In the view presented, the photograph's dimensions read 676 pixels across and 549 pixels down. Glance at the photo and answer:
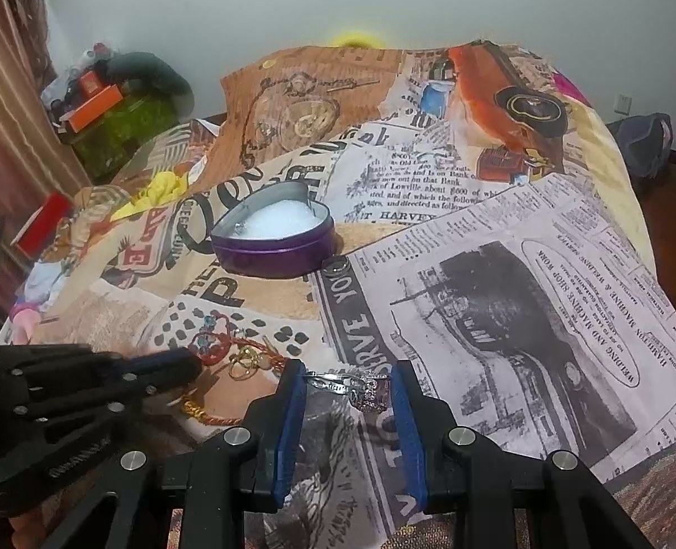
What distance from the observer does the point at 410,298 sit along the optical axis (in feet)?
0.73

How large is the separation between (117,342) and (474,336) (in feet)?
0.87

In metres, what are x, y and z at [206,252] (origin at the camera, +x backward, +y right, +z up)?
(-0.329, -0.132, 0.023)

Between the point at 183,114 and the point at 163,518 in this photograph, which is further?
the point at 183,114

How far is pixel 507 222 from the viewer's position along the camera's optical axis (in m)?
0.25

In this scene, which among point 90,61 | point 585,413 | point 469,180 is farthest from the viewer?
point 90,61

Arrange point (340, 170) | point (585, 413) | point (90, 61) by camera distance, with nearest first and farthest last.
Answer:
point (585, 413) → point (340, 170) → point (90, 61)

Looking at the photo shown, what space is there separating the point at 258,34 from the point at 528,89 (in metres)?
1.24

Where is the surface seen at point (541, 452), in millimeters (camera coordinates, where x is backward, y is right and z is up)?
(-125, 95, -82)

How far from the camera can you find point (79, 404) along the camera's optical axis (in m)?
0.11

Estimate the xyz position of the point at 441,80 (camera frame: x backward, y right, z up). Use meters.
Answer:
(-0.628, 0.217, 0.414)

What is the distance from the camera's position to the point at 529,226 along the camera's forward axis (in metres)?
0.24

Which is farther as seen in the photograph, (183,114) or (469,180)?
(183,114)

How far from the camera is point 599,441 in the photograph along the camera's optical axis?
0.12 metres

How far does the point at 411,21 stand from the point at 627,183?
1107mm

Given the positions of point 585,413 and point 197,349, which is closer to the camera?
point 585,413

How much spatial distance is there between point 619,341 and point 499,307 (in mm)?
85

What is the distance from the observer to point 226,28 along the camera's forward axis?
4.012 ft

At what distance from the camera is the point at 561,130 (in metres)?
0.47

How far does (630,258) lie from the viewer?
0.19 m

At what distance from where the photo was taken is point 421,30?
1.10 metres

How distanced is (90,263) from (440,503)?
1.582 feet

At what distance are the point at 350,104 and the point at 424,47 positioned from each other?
938 mm
